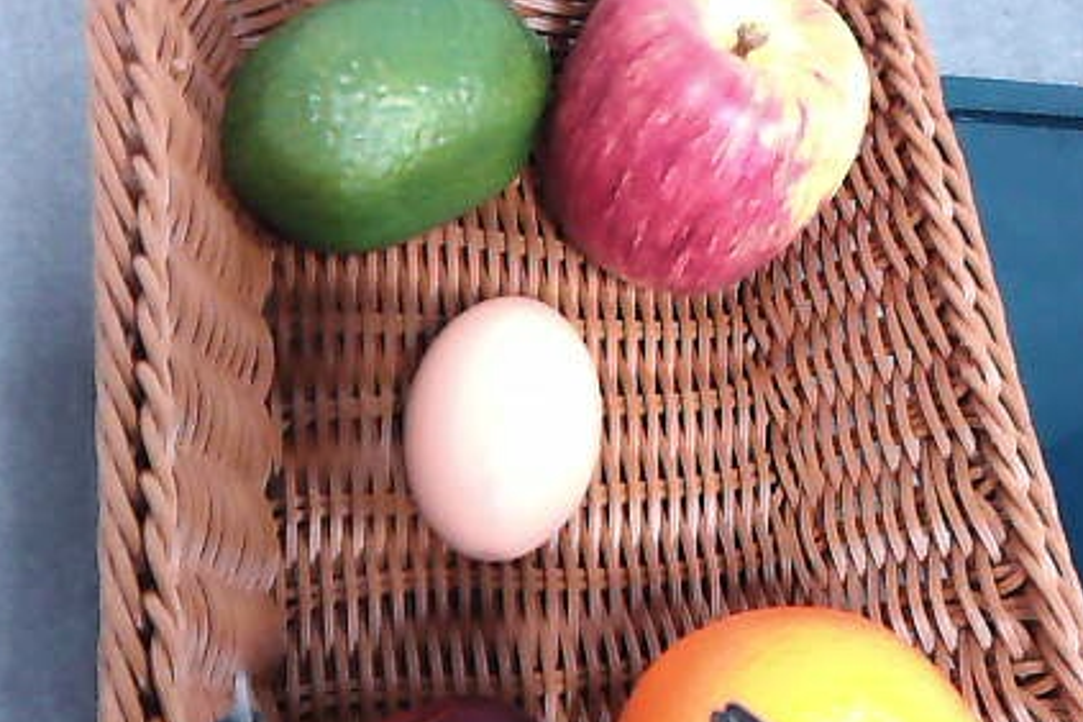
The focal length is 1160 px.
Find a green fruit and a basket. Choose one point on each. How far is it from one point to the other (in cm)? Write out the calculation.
Green fruit: at (387, 108), depth ≈ 24.4 cm
Basket: at (818, 428), depth ≈ 29.4 cm
Gap across the image ≈ 12.3 cm
Depth gap = 29.4 − 24.4 = 5.0 cm
Straight-line distance = √(gap across the image² + depth gap²) = √(12.3² + 5.0²) = 13.3 cm
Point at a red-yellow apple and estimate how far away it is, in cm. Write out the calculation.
Location: (710, 106)
Edges: (568, 59), (831, 191)
Span in pixels = √((831 − 568)² + (191 − 59)²) = 294 px
Actual span ≈ 6.7 cm
Depth = focal length × actual span / span in pixels = 1160 × 6.7 / 294 = 26.4 cm
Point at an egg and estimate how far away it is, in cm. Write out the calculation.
Location: (500, 439)
Edges: (503, 298), (503, 559)
Span in pixels = 559 − 298 = 261 px
Actual span ≈ 5.7 cm
Depth = focal length × actual span / span in pixels = 1160 × 5.7 / 261 = 25.3 cm
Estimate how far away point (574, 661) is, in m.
0.270
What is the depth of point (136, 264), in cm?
21.6
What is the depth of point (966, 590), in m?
0.259
